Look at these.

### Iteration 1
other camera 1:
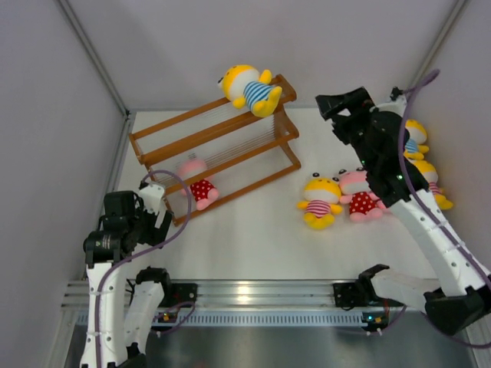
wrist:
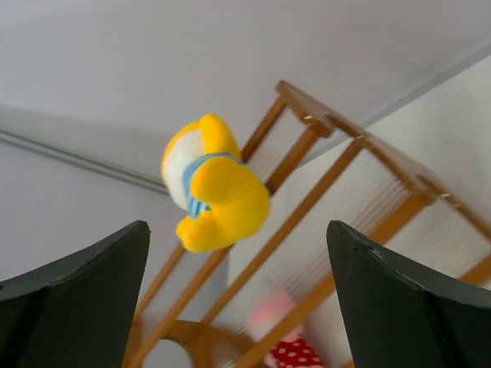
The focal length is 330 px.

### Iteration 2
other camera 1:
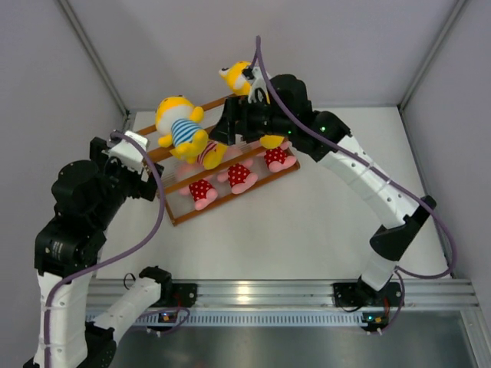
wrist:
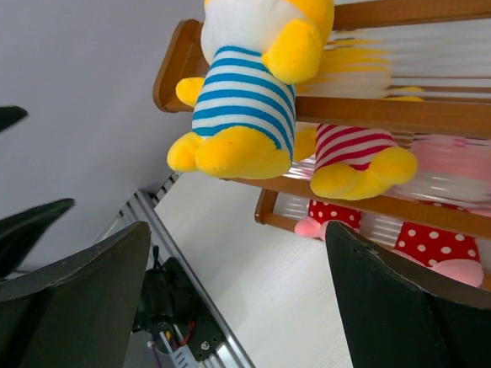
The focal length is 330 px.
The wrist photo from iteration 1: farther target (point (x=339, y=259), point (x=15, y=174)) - point (x=15, y=174)
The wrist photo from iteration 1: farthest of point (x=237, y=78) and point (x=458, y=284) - point (x=237, y=78)
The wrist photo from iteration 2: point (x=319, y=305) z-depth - 49.9 cm
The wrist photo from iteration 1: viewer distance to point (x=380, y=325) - 9.4 cm
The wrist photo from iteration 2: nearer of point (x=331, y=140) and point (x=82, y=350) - point (x=82, y=350)
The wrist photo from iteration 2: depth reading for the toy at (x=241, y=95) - 21.5 cm
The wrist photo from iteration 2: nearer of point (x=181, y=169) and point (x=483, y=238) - point (x=181, y=169)
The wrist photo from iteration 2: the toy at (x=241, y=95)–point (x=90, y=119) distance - 50.5 cm
